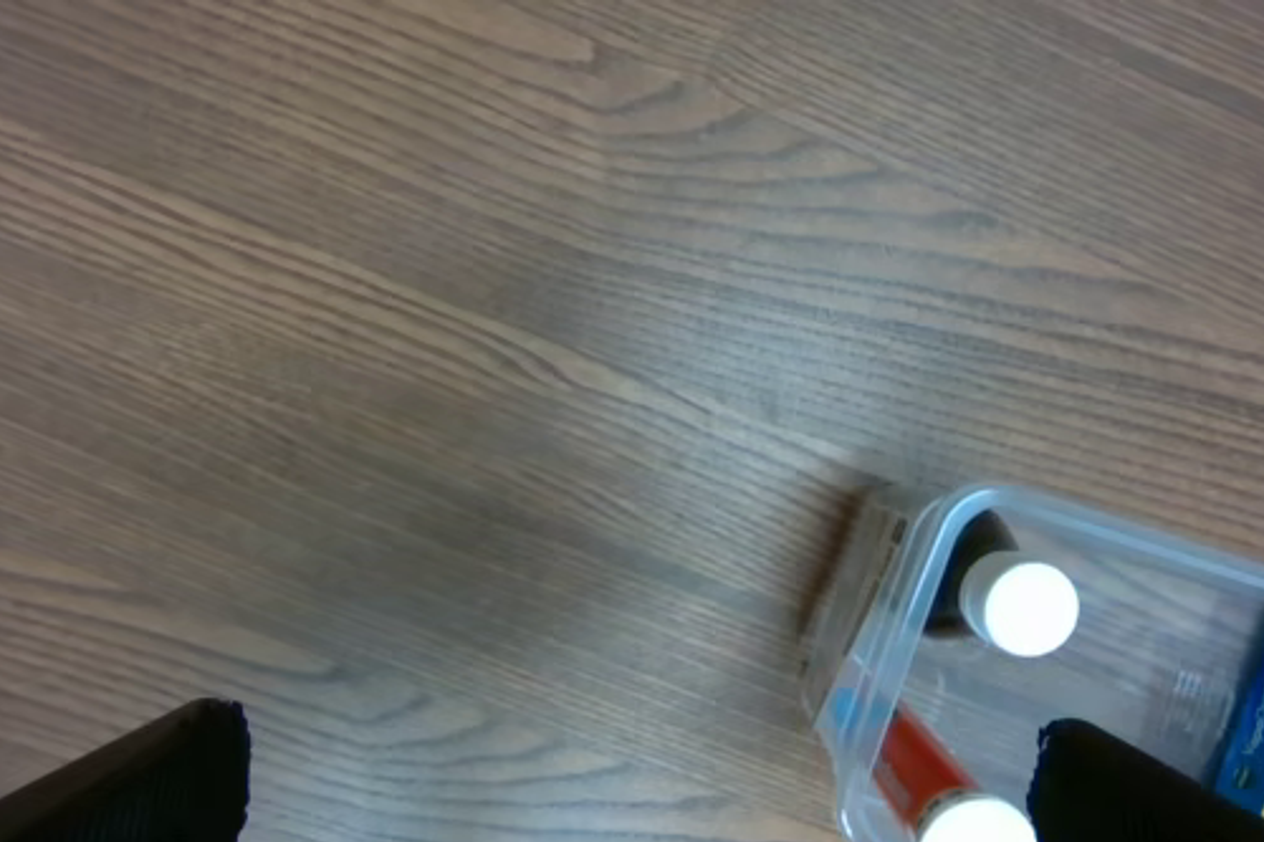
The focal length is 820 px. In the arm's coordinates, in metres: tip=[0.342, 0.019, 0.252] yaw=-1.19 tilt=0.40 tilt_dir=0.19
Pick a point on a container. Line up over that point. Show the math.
Container: pixel (1148, 668)
Spot straight below the gripper: (586, 497)
Offset right in the image ≈ 0.260 m
Offset up in the image ≈ -0.078 m
Image right, in the arm's axes = (cos(yaw), sin(yaw)) = (cos(-1.19), sin(-1.19)) = (0.372, -0.928)
Image up, in the arm's axes = (-sin(yaw), cos(yaw)) = (0.928, 0.372)
Move = offset right * image right + offset up * image up = 0.260 * (0.372, -0.928) + (-0.078) * (0.928, 0.372) = (0.024, -0.270) m
Target = tip + move = (0.342, 0.019) + (0.024, -0.270) = (0.366, -0.251) m
Distance to move = sqrt(0.024^2 + (-0.270)^2) = 0.271 m
Lined up before the move (within 0.02 m)? 0.271 >= 0.02, so no
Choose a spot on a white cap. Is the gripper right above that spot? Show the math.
White cap: pixel (1020, 595)
Spot straight below the gripper: (586, 497)
Offset right in the image ≈ 0.128 m
Offset up in the image ≈ -0.016 m
Image right, in the arm's axes = (cos(yaw), sin(yaw)) = (cos(-1.19), sin(-1.19)) = (0.372, -0.928)
Image up, in the arm's axes = (-sin(yaw), cos(yaw)) = (0.928, 0.372)
Move = offset right * image right + offset up * image up = 0.128 * (0.372, -0.928) + (-0.016) * (0.928, 0.372) = (0.033, -0.125) m
Target = tip + move = (0.342, 0.019) + (0.033, -0.125) = (0.375, -0.106) m
Distance to move = sqrt(0.033^2 + (-0.125)^2) = 0.129 m
Lined up (within 0.02 m)? 0.129 >= 0.02, so no
